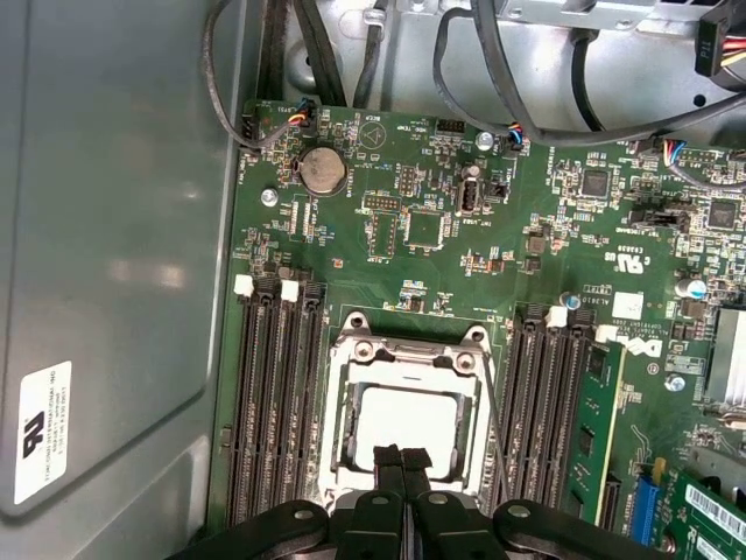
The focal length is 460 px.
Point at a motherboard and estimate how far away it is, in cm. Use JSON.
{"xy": [417, 257], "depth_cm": 21.2}
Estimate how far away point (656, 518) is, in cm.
20.3
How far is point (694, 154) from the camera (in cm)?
20.4
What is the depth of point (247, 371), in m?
0.213
